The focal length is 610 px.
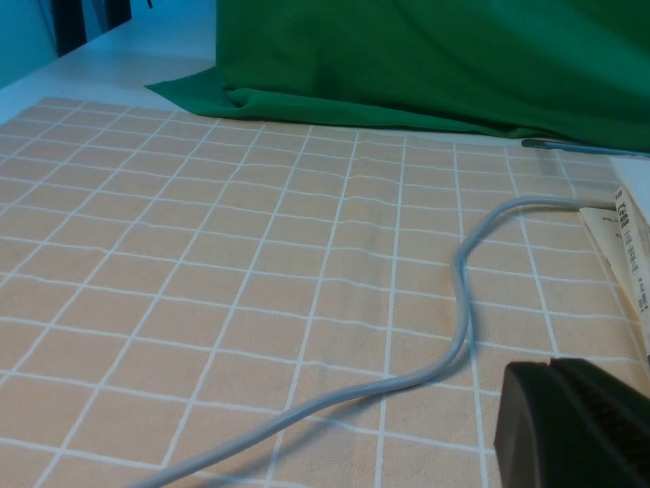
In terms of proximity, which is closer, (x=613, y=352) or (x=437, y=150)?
(x=613, y=352)

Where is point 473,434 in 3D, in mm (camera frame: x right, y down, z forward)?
(73, 93, 300)

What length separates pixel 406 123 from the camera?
2.042 ft

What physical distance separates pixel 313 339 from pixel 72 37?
692 mm

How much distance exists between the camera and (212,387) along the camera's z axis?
31.4 cm

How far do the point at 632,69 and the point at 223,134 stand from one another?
1.259 feet

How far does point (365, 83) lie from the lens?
24.11 inches

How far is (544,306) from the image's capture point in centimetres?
39.2

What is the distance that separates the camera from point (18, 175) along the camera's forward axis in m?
0.492

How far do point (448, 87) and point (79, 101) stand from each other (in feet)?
1.238

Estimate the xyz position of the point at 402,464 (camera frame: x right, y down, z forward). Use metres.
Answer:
(0.036, 0.102, 0.283)

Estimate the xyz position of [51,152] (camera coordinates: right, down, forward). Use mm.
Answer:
(-237, -80, 532)

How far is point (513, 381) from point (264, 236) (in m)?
0.342

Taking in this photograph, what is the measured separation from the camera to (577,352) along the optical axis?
1.170ft

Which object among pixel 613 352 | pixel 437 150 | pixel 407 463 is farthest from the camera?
pixel 437 150

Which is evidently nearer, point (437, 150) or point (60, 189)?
point (60, 189)

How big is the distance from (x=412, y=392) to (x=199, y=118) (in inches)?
15.79

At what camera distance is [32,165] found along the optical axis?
510 millimetres

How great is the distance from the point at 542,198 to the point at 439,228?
105mm

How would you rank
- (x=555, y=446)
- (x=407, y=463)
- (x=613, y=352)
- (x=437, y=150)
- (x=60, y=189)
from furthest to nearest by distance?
(x=437, y=150)
(x=60, y=189)
(x=613, y=352)
(x=407, y=463)
(x=555, y=446)

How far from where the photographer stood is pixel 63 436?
0.927ft

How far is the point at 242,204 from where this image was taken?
47.8 cm

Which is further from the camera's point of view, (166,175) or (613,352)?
(166,175)
